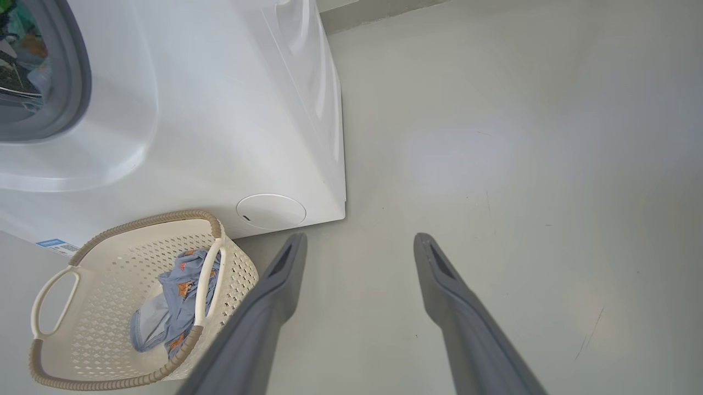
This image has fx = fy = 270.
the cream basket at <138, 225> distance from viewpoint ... 0.414 m.
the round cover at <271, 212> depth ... 0.420 m.
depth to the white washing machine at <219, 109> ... 0.264 m.
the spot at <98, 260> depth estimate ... 0.422 m.
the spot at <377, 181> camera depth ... 0.505 m.
